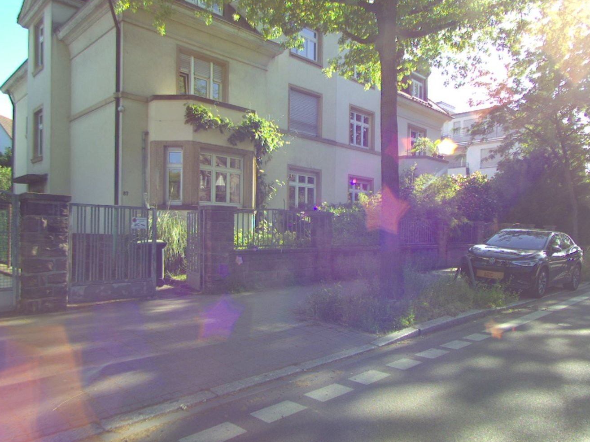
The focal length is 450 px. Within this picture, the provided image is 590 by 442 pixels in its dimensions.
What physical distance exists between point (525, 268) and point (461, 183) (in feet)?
49.1

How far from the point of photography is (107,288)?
25.3 feet

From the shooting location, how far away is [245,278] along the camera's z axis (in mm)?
9733

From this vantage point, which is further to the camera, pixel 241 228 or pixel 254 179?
pixel 254 179

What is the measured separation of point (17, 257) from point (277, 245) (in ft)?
20.5

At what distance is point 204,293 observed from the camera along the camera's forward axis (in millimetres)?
8921

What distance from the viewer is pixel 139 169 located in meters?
13.3

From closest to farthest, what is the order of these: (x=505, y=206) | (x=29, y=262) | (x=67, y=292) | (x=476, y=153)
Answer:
(x=29, y=262), (x=67, y=292), (x=505, y=206), (x=476, y=153)

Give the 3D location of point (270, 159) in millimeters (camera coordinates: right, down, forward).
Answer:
(-965, -2279, 17238)

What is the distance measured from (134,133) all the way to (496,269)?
1056 cm

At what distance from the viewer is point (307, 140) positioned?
1873 cm

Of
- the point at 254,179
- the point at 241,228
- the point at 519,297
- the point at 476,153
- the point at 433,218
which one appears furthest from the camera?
the point at 476,153

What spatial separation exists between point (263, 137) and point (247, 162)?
0.94 metres

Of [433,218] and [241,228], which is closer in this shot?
[241,228]

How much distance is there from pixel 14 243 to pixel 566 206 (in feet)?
96.3

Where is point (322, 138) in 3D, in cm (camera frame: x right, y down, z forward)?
(116, -340, 1936)

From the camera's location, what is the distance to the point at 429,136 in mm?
23564

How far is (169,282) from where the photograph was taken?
421 inches

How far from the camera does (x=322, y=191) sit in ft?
63.6

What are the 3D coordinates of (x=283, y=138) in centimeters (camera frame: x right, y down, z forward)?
(-46, -316, 1774)

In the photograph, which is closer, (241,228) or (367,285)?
(367,285)

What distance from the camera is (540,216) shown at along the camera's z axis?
26.7 metres

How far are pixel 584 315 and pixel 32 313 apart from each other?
9.59 m
